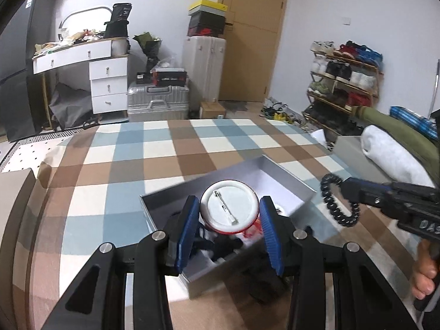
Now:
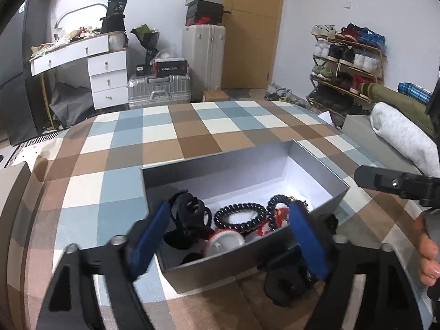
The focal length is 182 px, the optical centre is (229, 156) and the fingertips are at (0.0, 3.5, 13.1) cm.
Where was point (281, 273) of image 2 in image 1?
[261, 276]
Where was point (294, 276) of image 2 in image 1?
[273, 278]
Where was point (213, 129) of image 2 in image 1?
[209, 148]
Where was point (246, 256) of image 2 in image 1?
[233, 263]
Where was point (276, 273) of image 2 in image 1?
[257, 277]
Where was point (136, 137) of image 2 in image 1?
[137, 152]
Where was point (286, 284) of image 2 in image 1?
[266, 285]
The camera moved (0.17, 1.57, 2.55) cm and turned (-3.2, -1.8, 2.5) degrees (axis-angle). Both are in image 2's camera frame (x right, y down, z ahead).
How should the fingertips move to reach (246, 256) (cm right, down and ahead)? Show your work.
In image 1: (233, 263)
Lens distortion: too large to triangulate
Depth ≈ 11.4 cm
Right of the camera ≈ 1.2 cm
Down from the camera ≈ 7.0 cm
From the fingertips = (right, down, depth) - fingertips = (1.2, 7.0, 11.4) - (0.0, 3.5, 13.1) = (1.2, 3.5, -1.7) cm
If I closed now, would that point be between the fingertips? no
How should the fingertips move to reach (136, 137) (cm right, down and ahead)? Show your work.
In image 1: (137, 152)
Lens distortion: too large to triangulate
Depth ≈ 30.3 cm
Right of the camera ≈ -17.1 cm
Down from the camera ≈ -3.4 cm
From the fingertips = (right, down, depth) - fingertips = (-17.1, -3.4, 30.3) - (0.0, 3.5, 13.1) = (-17.1, -6.9, 17.2) cm
If I closed now, would that point be between the fingertips? no
